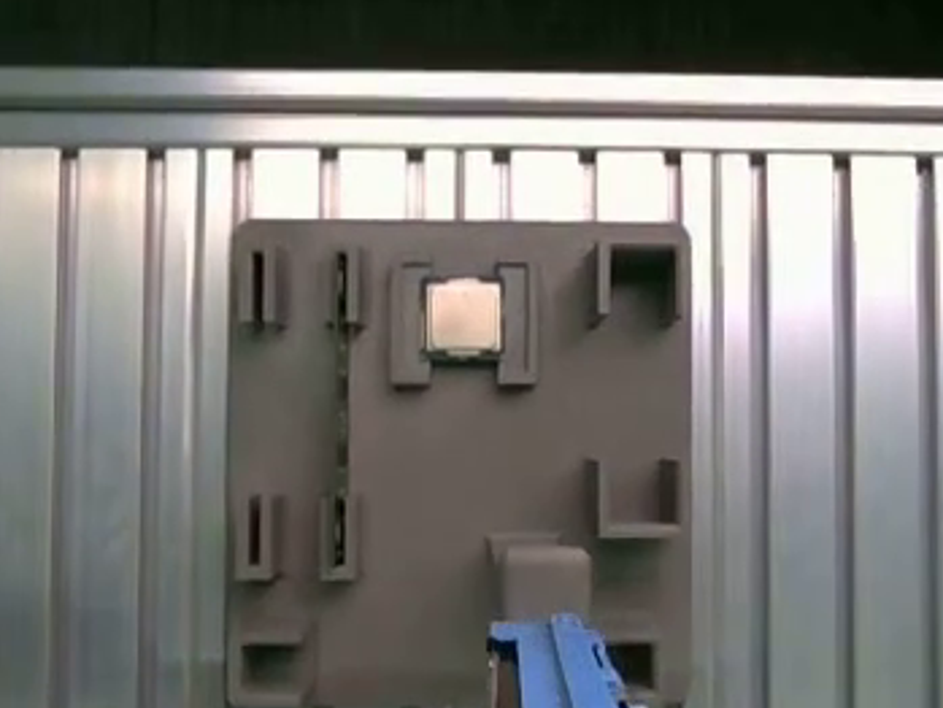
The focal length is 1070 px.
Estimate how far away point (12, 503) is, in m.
0.477
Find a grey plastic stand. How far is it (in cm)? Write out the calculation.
Pixel: (463, 393)
Opposite edges: (460, 225), (460, 701)
Apparent span = 701 - 225 = 476 px
Physical span ≈ 21.2 cm
Distance from the camera = focal length × physical span / apparent span = 1070 × 21.2 / 476 = 47.7 cm
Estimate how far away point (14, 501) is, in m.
0.477
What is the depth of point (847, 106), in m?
0.497
